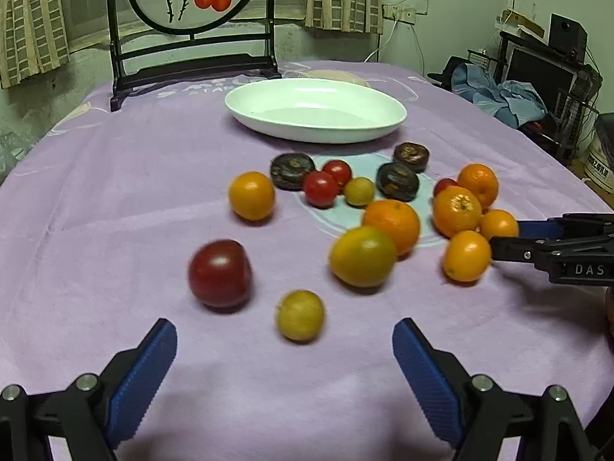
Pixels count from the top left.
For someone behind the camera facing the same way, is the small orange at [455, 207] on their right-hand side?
yes

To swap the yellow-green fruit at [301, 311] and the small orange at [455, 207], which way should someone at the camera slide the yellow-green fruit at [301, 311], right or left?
right

